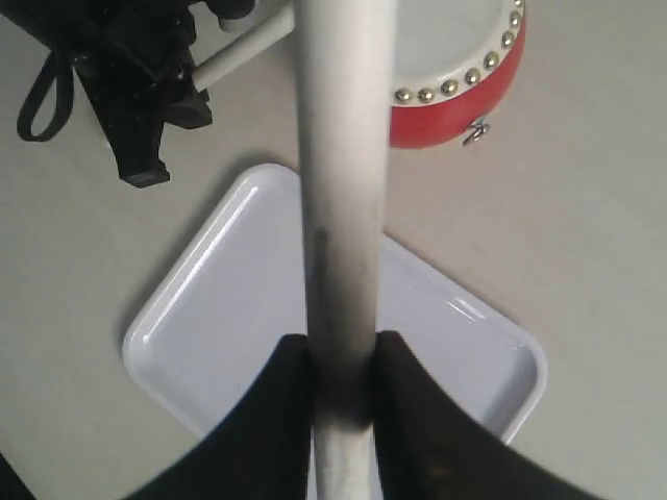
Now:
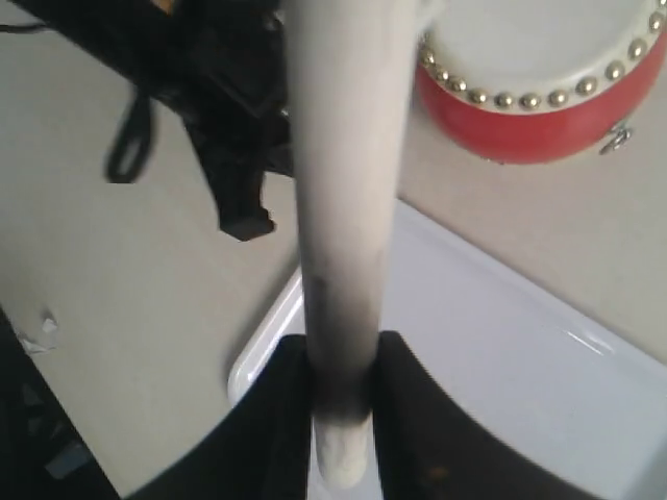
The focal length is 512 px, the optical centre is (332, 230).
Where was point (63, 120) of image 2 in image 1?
out of view
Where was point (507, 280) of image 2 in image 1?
[384, 252]
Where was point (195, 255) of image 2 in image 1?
[88, 225]
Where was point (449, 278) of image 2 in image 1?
hidden
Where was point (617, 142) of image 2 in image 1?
[476, 135]
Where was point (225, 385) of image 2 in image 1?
[120, 353]
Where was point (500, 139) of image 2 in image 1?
hidden
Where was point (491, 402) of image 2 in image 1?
hidden
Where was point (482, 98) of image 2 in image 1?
hidden
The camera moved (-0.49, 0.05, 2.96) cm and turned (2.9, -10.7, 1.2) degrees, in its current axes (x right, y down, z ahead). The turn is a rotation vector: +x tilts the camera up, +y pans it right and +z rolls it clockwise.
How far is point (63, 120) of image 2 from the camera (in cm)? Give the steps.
Same point in image 1: out of view, so can't triangulate
Depth ≈ 48.7 cm
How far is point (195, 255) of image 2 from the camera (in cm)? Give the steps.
Same point in image 1: (88, 225)
Lens distortion: small
Without the rotation = (88, 225) rotated by (-2.9, 10.7, -1.2) degrees = (197, 254)
Disparity in x = 197 − 195 = 2 px, too small to triangulate
Depth ≈ 41.7 cm
